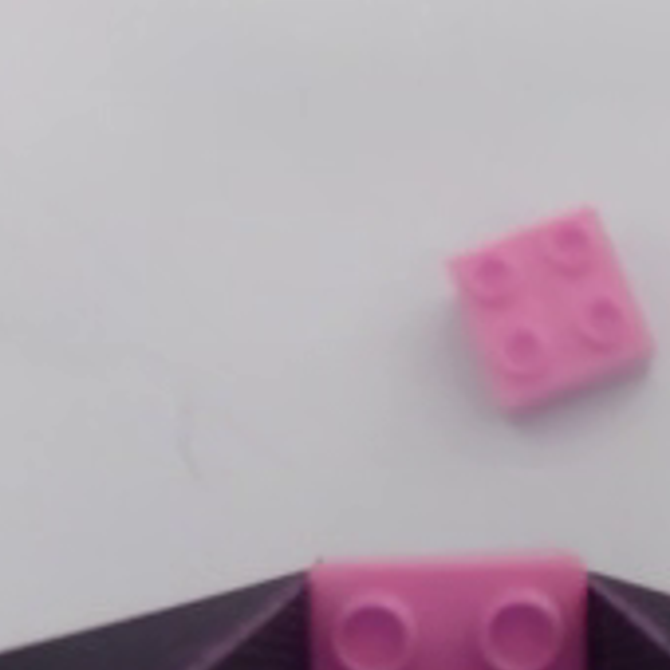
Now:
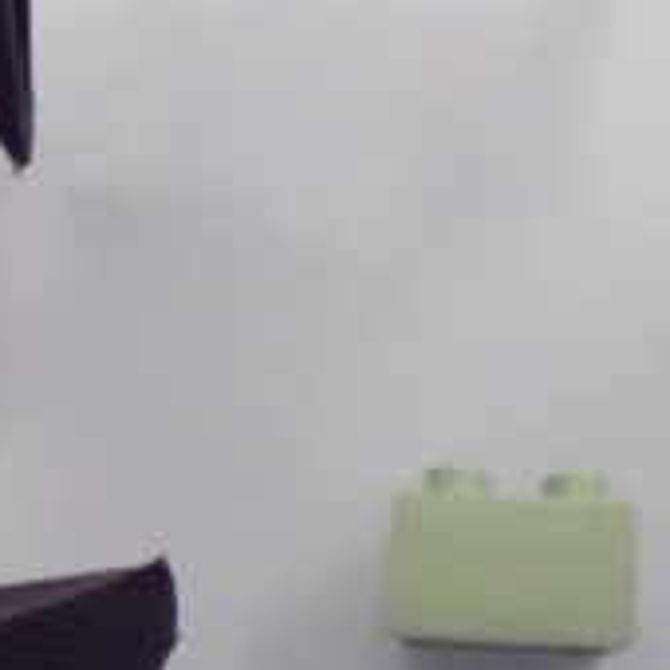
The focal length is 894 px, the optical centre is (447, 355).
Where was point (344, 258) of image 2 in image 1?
out of view
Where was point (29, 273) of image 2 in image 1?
out of view
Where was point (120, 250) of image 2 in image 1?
out of view
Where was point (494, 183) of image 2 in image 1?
out of view
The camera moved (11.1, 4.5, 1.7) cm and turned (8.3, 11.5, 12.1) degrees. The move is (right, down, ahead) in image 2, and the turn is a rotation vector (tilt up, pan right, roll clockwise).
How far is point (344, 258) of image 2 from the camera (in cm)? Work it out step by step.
In image 1: out of view, so can't triangulate
Estimated depth ≈ 16.3 cm
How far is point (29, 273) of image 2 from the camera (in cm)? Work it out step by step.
In image 1: out of view, so can't triangulate
Estimated depth ≈ 16.6 cm
